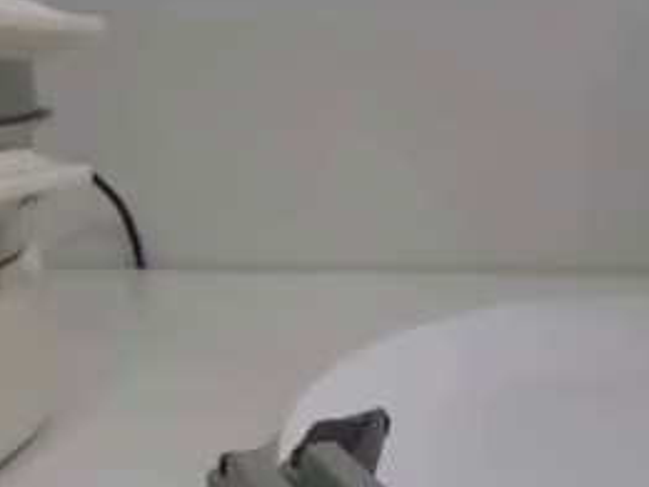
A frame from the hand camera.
pixel <517, 168> camera range: 641 millimeters
how much farther pixel <141, 48> is than pixel <438, 330>: 251 millimeters
pixel <308, 245> camera depth: 695 millimeters
